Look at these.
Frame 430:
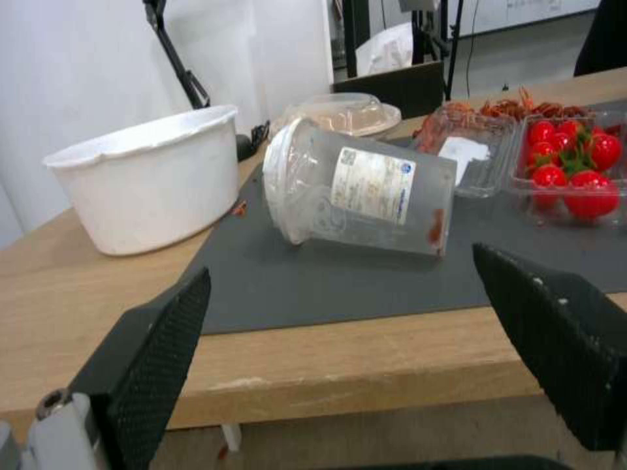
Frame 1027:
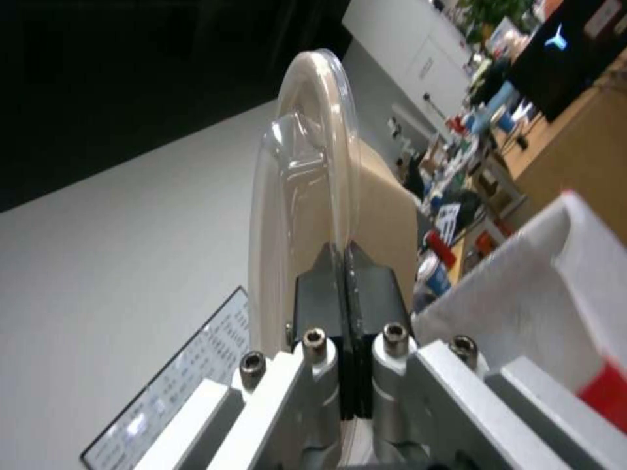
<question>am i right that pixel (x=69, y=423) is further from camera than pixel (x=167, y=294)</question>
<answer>No</answer>
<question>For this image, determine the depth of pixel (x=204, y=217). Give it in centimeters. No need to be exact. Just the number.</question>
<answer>338</answer>
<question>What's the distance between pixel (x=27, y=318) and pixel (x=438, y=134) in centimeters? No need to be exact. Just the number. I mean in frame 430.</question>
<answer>49</answer>
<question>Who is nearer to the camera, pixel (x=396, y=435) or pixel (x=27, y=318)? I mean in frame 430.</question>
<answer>pixel (x=27, y=318)</answer>
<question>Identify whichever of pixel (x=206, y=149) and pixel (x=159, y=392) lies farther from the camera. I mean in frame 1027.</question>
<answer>pixel (x=206, y=149)</answer>
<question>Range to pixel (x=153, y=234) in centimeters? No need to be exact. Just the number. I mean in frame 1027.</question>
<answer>299</answer>
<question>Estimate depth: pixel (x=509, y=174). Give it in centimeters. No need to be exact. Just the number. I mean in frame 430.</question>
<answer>28</answer>
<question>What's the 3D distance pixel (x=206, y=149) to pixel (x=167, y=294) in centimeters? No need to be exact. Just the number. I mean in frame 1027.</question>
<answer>163</answer>
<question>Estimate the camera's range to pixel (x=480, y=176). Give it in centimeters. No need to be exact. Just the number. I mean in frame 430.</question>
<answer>33</answer>
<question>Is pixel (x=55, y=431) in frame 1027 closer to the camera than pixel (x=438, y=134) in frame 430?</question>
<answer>No</answer>
